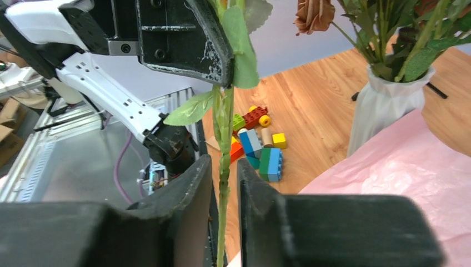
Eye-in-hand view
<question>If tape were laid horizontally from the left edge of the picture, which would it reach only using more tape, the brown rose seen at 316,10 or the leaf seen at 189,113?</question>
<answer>The brown rose</answer>
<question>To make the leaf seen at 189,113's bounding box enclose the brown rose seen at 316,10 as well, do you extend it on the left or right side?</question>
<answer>Right</answer>
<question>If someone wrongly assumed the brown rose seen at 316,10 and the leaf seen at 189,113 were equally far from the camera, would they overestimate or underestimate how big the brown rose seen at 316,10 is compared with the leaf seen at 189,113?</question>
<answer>Underestimate</answer>
